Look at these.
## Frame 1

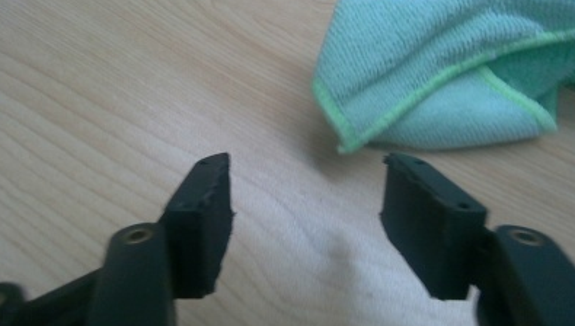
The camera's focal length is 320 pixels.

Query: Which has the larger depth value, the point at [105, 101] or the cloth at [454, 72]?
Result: point at [105, 101]
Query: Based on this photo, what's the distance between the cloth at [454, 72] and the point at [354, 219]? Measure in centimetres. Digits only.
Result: 8.3
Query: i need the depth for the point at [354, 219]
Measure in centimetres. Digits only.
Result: 14.8
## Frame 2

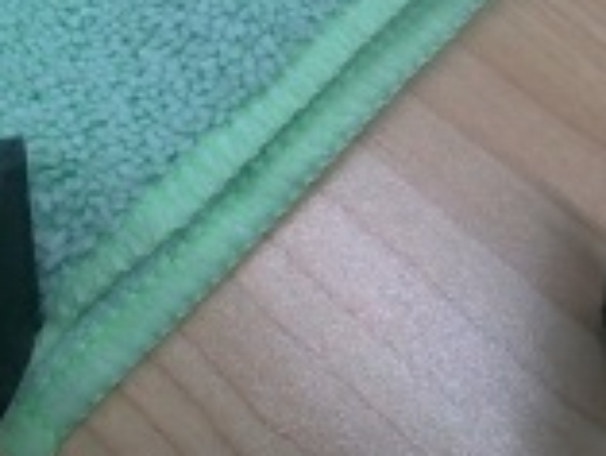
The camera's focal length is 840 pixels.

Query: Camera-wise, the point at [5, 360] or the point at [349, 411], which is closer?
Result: point at [5, 360]
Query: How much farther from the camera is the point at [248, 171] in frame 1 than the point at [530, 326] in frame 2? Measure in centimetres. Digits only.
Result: 5.1
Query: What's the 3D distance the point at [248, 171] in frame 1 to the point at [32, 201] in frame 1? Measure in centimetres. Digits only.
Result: 10.5
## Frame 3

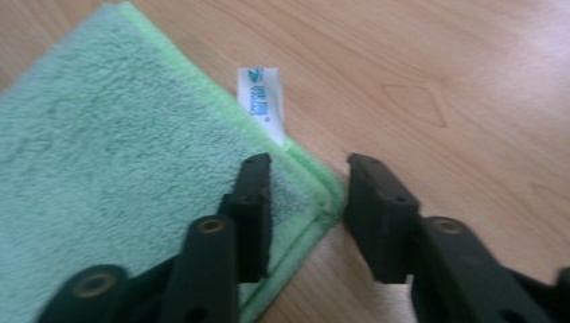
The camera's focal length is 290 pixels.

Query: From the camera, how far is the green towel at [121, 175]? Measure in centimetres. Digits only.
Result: 9.0
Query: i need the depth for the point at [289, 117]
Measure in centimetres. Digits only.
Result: 12.6
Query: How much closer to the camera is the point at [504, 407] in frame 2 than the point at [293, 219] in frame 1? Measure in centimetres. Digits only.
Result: 4.4
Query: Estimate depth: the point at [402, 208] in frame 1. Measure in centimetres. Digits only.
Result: 8.9
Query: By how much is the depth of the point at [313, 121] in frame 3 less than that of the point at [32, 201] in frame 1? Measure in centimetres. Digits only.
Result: 2.4
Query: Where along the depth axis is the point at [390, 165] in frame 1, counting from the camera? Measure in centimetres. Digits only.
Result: 9.6
